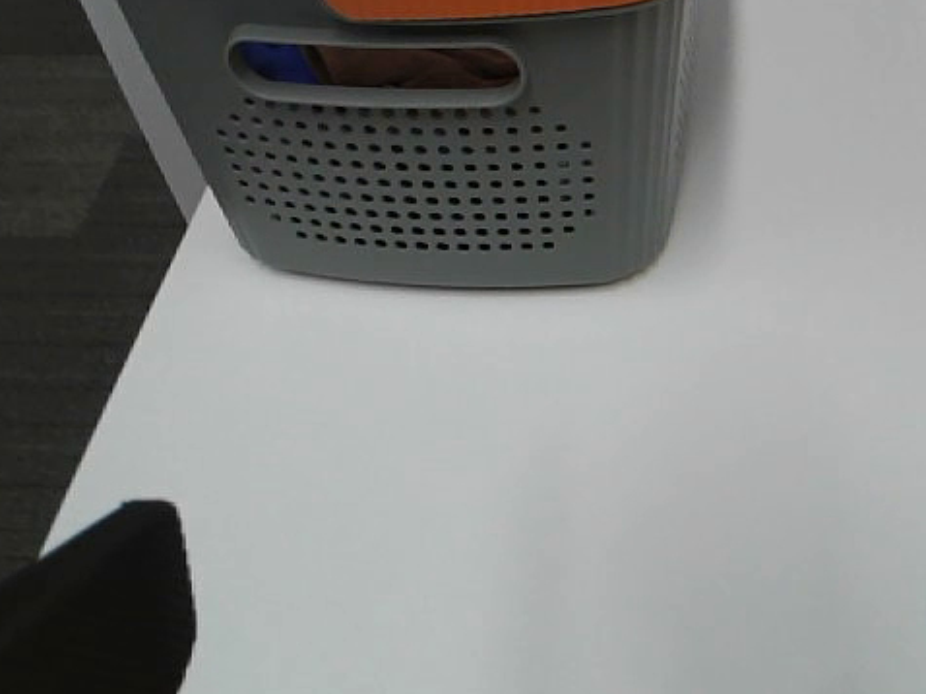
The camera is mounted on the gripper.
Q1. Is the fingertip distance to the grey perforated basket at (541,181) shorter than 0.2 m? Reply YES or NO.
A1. NO

